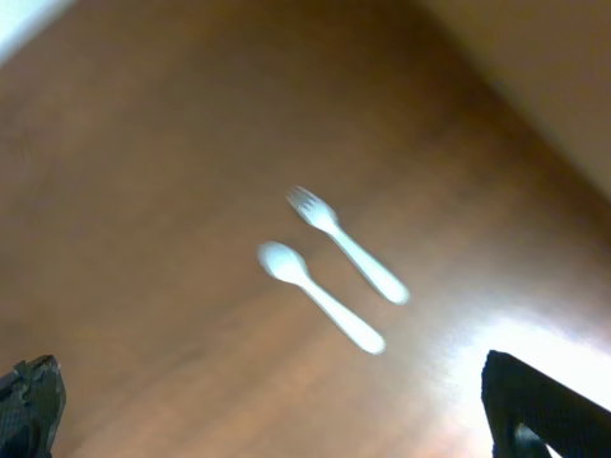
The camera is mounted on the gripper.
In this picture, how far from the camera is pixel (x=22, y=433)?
It's about 3.0 inches away.
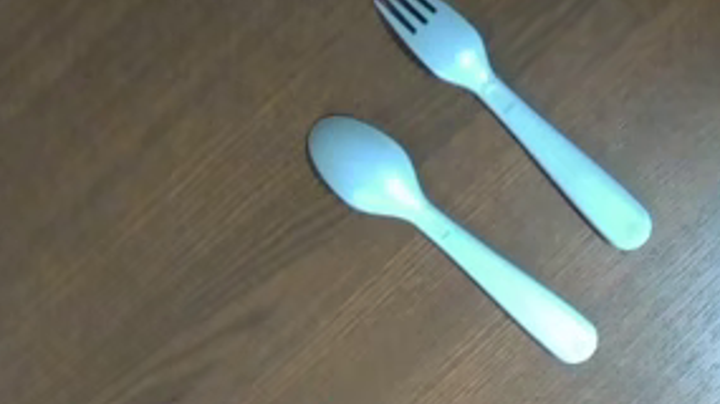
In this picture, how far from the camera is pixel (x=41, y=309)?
It's about 14.9 inches away.
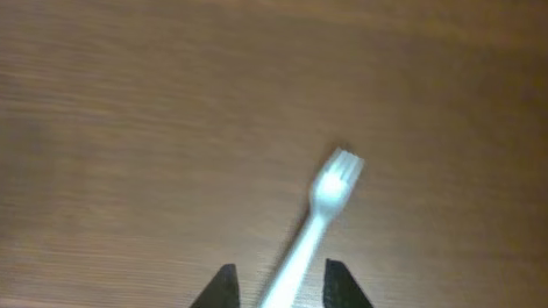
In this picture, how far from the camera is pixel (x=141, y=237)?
It's about 11.8 inches away.
